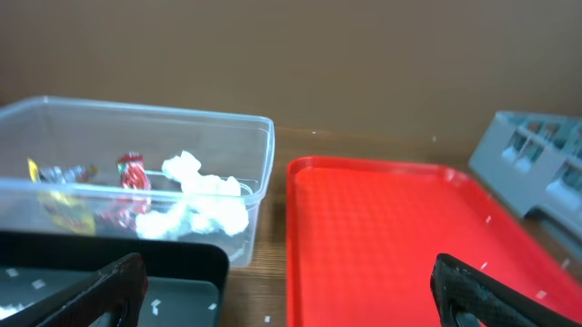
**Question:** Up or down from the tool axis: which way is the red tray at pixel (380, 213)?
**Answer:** down

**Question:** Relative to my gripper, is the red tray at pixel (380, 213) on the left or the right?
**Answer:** right

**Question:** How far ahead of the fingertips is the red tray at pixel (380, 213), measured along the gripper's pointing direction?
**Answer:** 25.2 cm

